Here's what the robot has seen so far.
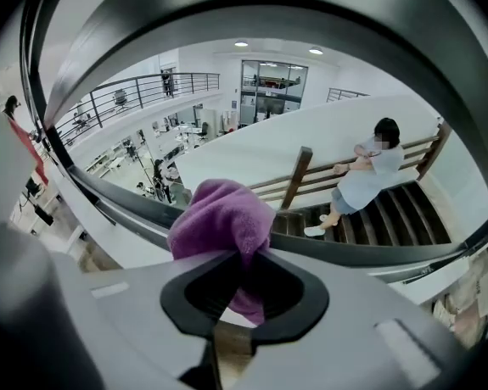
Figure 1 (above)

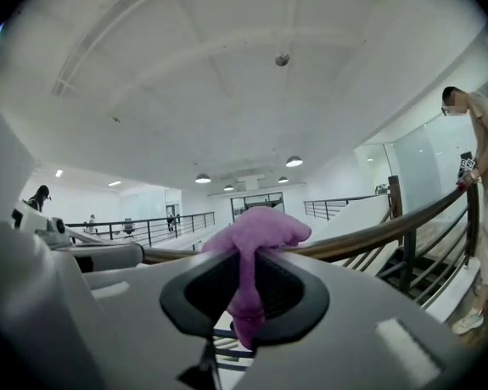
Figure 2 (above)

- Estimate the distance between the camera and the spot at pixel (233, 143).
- around 14.5 ft
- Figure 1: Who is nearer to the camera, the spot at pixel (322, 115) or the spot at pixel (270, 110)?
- the spot at pixel (322, 115)
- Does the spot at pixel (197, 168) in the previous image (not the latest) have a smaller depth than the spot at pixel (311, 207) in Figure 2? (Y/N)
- Y
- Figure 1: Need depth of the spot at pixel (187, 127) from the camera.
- around 15.7 ft
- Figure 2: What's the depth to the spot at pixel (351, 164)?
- around 9.1 ft
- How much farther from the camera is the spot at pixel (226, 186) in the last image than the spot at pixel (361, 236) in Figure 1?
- 17.5 ft
